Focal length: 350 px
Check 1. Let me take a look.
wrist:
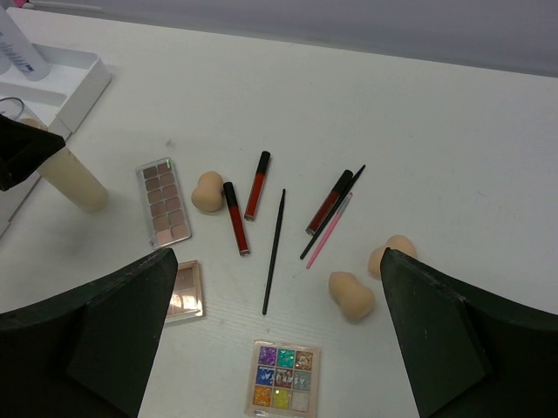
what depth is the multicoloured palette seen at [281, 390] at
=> 346 millimeters.
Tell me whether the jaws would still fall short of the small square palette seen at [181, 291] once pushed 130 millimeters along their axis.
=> No.
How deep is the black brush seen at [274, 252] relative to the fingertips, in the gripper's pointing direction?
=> 150 millimeters.
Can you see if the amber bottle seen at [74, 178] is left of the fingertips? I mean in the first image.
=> Yes.
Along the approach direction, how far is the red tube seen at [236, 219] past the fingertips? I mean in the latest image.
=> 190 millimeters.
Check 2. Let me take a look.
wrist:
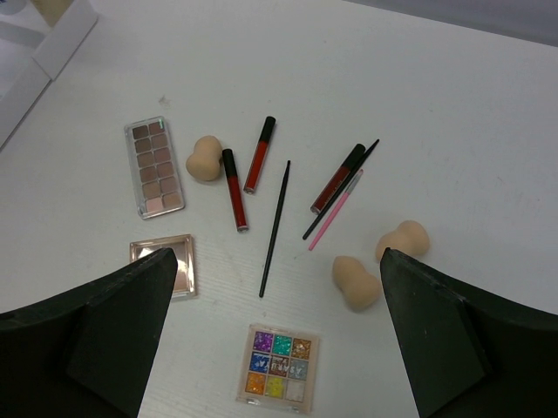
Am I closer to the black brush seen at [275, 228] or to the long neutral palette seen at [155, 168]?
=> The black brush.
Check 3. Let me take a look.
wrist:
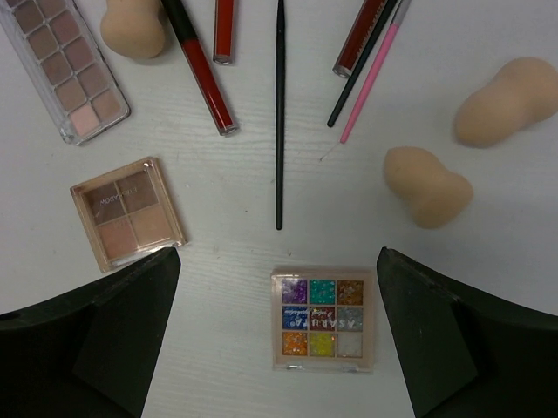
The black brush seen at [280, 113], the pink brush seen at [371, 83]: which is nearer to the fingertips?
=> The black brush.
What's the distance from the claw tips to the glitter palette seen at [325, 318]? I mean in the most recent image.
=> 111 millimeters.
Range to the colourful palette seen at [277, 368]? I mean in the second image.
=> 328 millimeters.
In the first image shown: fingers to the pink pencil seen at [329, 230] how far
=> 283 millimeters.
